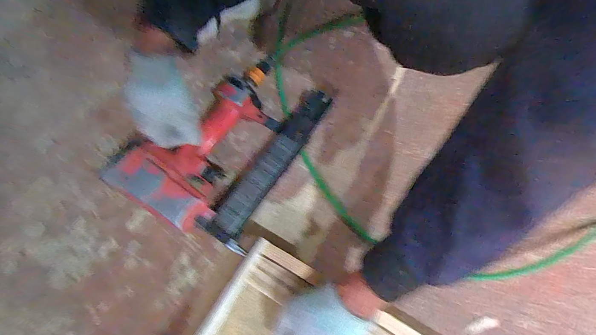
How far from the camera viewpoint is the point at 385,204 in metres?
0.442

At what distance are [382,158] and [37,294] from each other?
0.585 meters

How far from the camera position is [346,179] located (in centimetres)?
46.6

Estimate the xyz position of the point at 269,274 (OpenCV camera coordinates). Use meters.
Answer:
(-0.039, 0.148, 0.377)

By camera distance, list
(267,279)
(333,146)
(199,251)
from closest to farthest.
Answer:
(267,279) → (199,251) → (333,146)

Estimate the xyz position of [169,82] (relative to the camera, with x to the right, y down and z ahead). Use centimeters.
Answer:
(-21.1, -14.0, 44.9)

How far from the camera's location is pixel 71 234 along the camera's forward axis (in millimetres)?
449

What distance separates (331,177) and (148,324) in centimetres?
35.5

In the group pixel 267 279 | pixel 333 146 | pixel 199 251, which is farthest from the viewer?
pixel 333 146

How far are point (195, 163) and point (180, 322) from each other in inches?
9.39

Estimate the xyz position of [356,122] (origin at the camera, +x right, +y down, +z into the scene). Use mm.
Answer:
(107, -81, 497)

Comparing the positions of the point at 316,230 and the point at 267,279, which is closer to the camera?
the point at 267,279

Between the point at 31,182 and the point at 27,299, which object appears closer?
the point at 27,299

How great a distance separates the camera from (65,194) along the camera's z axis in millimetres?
545

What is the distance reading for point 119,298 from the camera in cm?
41.9

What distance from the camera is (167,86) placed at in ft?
1.452

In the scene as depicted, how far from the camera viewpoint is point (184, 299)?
40.9 cm

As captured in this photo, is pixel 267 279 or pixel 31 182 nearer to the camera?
pixel 267 279

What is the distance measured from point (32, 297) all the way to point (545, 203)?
64.8 cm

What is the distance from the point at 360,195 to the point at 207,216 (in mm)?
244

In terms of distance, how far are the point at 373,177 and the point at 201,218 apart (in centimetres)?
28.3

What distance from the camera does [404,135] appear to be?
1.551 feet

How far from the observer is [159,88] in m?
0.421
